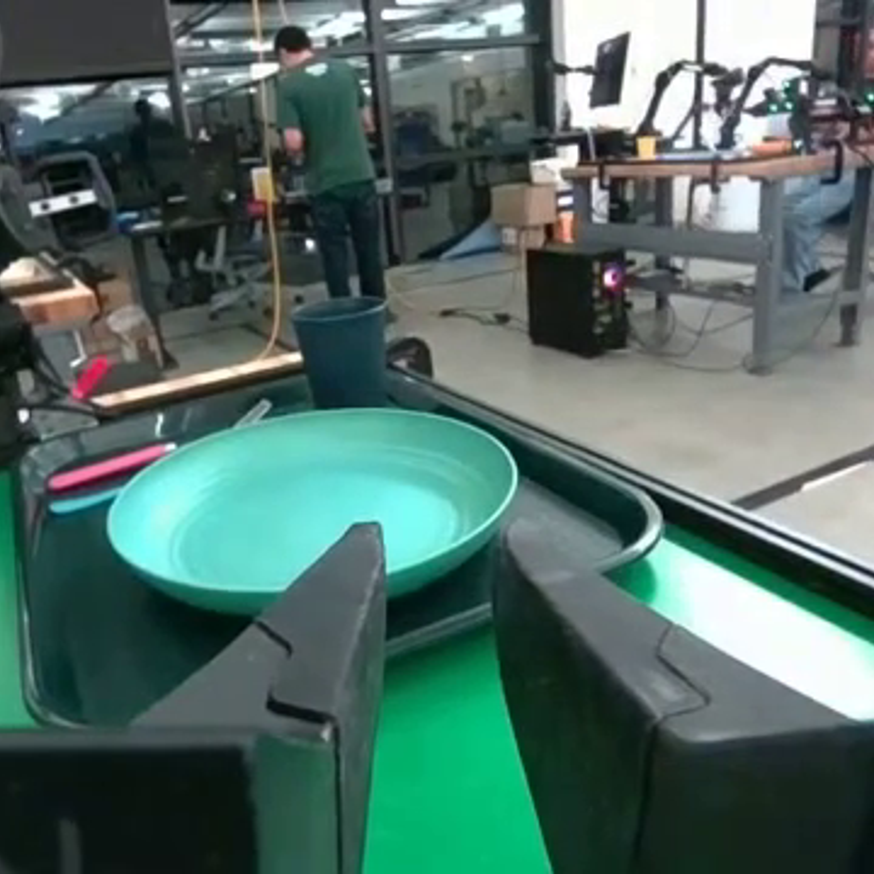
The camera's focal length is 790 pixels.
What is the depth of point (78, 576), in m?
0.491
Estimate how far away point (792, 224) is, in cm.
338.8
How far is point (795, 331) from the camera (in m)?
3.571
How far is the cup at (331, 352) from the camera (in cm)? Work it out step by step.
True size ≈ 7.0 cm
Edge pixels: (299, 352), (384, 352)
Size in the image = 384 - 299 = 85 px
Distance = focal length * true size / size in the image = 790 * 7.0 / 85 = 65.1 cm
